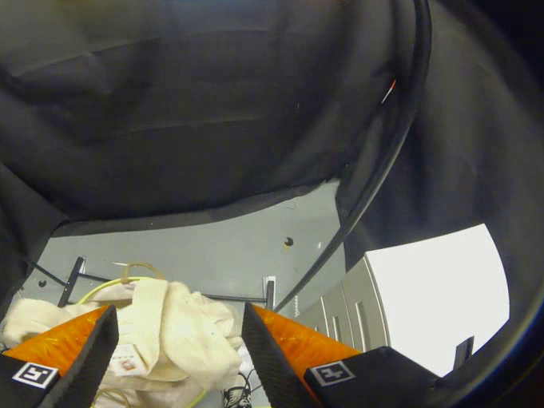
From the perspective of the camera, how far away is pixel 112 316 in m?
0.11

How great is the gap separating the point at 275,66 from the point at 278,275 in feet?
2.66

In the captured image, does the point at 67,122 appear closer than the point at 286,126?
Yes

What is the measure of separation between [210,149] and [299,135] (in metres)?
0.34

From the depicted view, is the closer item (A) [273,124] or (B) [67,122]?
(B) [67,122]

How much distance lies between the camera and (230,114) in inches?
30.44

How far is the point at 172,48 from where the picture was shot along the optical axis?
1.777 ft

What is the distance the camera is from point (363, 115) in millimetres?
945

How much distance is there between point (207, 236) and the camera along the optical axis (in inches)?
39.90

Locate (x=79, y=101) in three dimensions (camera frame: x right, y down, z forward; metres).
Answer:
(-0.534, -0.362, 0.537)

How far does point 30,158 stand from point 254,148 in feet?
2.75

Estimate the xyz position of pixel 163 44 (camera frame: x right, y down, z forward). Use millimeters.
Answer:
(-245, -498, 522)

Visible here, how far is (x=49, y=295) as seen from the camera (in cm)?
75.6

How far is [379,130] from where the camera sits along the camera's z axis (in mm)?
958

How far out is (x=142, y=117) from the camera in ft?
2.19

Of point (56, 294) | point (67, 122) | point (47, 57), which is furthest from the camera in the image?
point (56, 294)

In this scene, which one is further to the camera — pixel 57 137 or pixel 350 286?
pixel 57 137

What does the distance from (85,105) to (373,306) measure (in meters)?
0.90

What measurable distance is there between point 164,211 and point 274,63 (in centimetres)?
80.6

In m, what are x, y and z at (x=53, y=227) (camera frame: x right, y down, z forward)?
(-0.991, 0.130, 0.858)

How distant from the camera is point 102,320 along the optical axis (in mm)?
98

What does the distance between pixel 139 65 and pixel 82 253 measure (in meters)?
0.92

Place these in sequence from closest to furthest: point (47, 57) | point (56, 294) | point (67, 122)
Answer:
point (47, 57) < point (67, 122) < point (56, 294)
